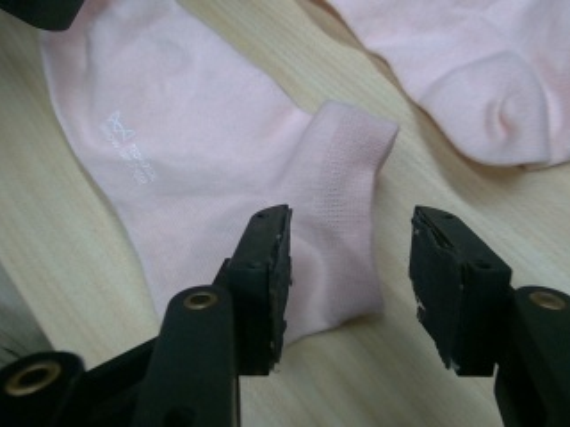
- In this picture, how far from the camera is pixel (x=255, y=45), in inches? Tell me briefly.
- Approximately 6.9 inches.
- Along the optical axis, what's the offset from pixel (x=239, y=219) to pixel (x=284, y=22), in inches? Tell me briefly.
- 1.2 inches farther.
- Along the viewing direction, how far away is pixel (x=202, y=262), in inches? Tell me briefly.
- Close to 5.8 inches.
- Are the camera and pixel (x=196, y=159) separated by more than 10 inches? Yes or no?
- No
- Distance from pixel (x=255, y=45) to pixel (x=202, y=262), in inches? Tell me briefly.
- Just about 3.9 inches.
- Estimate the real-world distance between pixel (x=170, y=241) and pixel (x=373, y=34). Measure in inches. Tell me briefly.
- The distance is about 4.7 inches.
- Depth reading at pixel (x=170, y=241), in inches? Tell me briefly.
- Looks like 6.0 inches.
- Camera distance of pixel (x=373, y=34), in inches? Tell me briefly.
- That's 6.4 inches.
